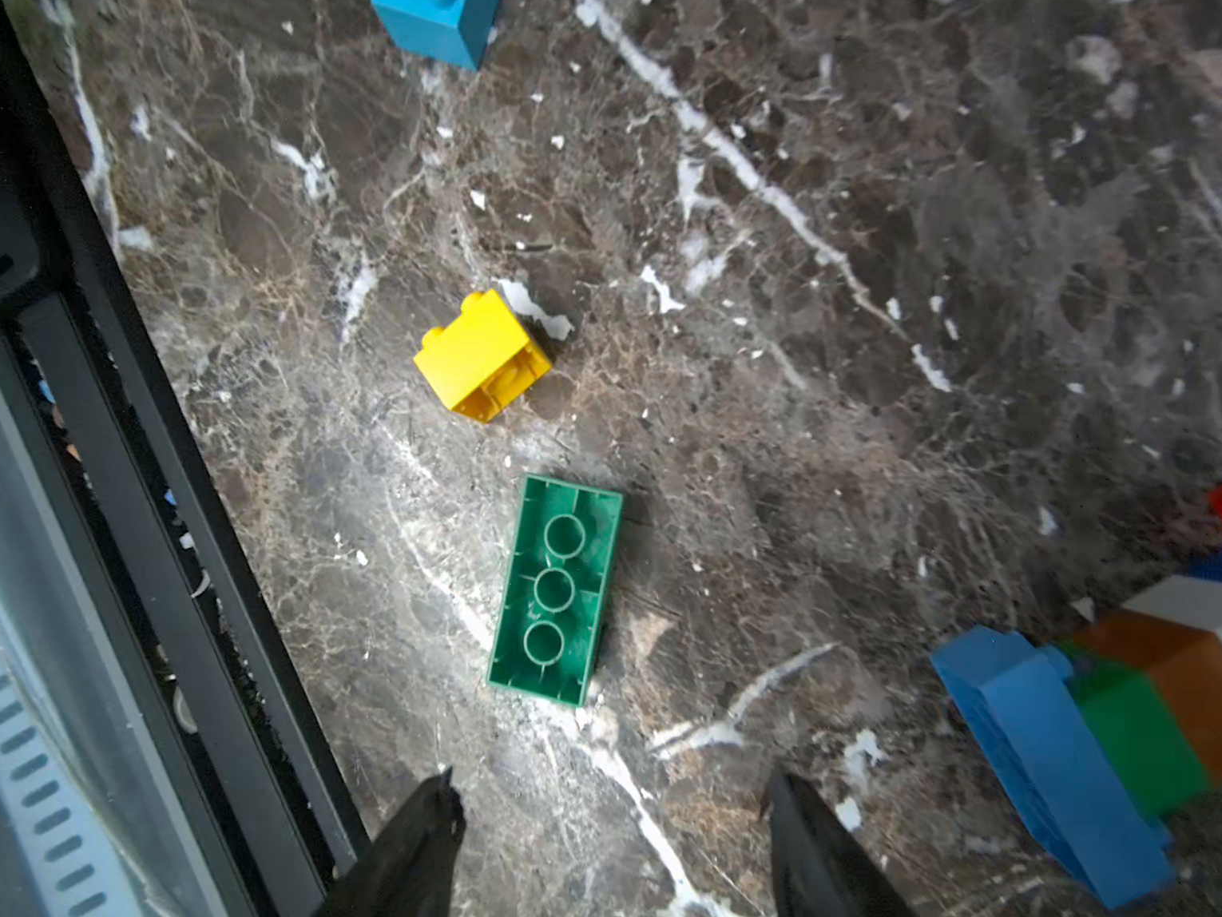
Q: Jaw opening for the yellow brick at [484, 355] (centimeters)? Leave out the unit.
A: 3.2
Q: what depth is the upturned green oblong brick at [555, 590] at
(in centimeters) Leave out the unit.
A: 17.2
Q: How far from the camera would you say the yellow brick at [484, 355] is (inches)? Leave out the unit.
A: 6.3
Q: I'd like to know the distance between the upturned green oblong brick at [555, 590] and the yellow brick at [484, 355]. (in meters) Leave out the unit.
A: 0.071
